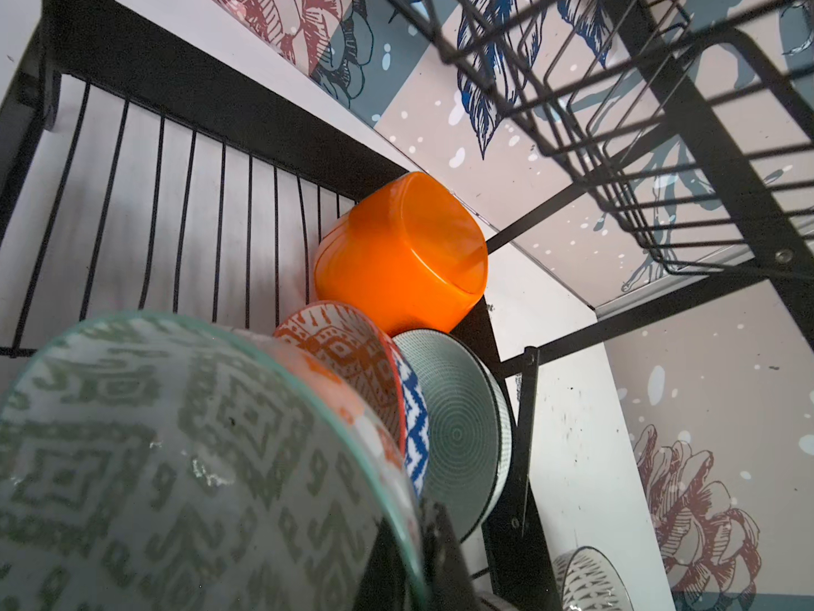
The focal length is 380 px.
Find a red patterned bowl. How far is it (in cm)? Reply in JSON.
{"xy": [341, 351], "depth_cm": 18.7}
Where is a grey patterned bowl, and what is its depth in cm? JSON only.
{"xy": [595, 599], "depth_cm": 30.9}
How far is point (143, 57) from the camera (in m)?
0.21
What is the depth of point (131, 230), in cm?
21.0
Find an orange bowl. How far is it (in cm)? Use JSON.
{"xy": [405, 256], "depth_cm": 21.6}
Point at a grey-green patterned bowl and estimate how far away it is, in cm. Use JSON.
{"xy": [174, 471], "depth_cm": 12.6}
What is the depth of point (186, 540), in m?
0.13
